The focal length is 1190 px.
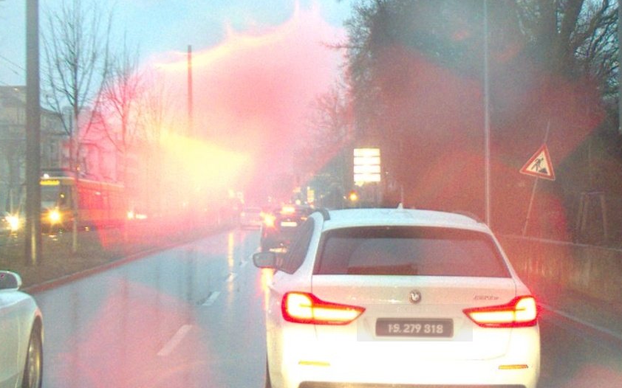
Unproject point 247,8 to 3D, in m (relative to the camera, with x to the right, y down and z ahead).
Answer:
(-0.89, -2.49, 16.76)

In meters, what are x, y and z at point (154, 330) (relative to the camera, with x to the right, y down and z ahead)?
(-0.98, 0.81, 7.39)

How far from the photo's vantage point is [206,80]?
55.6 feet

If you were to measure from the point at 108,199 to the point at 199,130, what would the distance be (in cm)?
160

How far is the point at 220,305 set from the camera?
6.97 m

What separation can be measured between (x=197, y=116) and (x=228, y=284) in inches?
395

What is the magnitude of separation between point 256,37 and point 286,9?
1.93 feet

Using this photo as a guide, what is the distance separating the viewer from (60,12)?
16618mm

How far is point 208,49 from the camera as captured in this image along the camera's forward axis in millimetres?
16835

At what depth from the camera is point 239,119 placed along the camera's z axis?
55.2 ft

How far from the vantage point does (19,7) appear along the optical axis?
1654 cm

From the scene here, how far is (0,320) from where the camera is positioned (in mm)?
7508

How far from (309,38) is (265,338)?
10222mm

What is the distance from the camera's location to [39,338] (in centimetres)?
838

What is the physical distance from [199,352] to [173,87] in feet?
34.1

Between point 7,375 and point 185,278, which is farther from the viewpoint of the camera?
point 7,375

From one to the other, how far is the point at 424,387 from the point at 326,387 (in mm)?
572

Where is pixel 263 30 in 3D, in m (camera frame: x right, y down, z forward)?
(-0.68, -2.19, 16.82)

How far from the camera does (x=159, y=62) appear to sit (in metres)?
16.8
